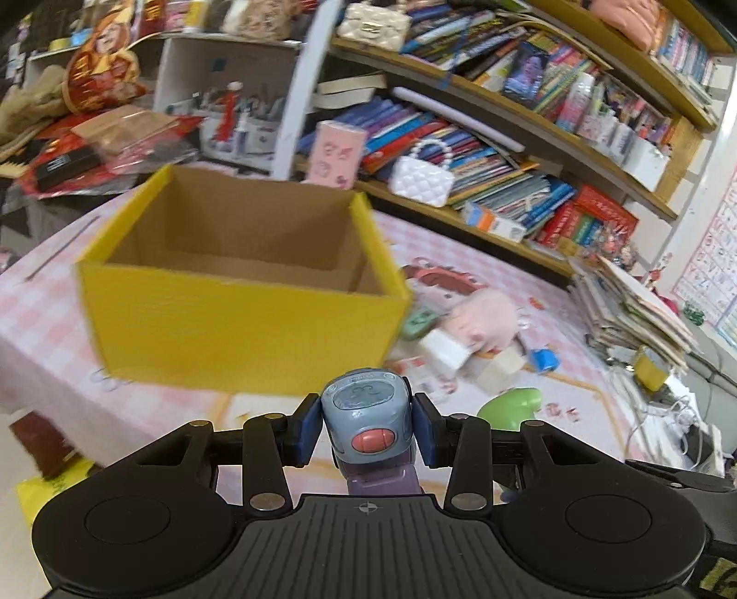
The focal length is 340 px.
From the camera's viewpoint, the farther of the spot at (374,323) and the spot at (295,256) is the spot at (295,256).
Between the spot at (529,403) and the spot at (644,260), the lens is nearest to the spot at (529,403).
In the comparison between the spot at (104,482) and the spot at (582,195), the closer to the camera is the spot at (104,482).
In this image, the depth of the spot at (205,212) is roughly 37.7 centimetres.
